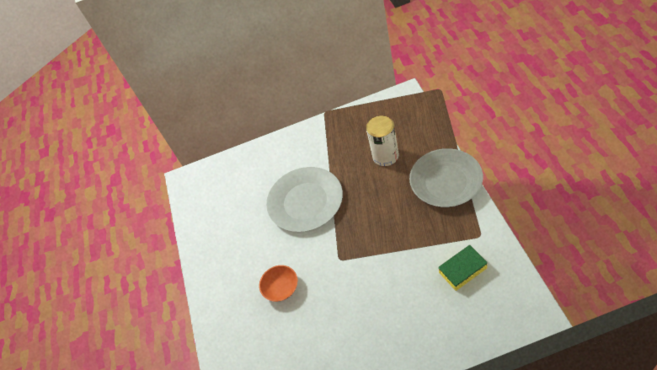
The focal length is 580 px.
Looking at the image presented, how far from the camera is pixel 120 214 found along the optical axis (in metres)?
2.643

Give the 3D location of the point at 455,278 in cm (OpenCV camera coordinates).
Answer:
(26.5, 19.6, 121.7)

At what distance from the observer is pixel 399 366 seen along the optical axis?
1161 mm

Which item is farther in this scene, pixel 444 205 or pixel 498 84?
pixel 498 84

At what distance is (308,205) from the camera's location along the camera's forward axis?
143.0cm

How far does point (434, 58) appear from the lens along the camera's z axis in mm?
2827

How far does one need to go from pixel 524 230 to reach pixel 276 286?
1.229 metres

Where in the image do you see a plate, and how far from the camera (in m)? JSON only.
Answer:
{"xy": [446, 177], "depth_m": 1.398}

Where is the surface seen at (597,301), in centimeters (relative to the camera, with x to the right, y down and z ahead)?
(92.0, 39.7, 198.8)

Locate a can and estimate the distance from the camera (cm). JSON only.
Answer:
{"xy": [382, 141], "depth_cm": 137.5}

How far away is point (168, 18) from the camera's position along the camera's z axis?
1.518m

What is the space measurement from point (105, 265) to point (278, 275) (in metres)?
1.439

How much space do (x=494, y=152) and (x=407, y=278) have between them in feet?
4.328

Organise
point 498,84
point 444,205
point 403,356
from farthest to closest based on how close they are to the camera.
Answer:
point 498,84 → point 444,205 → point 403,356

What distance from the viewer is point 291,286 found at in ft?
4.286

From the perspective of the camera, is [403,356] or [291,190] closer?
[403,356]

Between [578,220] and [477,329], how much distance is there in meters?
1.198

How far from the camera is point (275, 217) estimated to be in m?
1.417

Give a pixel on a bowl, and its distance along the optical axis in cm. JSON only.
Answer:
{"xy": [278, 283], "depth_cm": 132.0}

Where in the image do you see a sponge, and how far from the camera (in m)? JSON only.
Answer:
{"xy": [462, 267], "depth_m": 1.228}

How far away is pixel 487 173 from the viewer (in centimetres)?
238.0
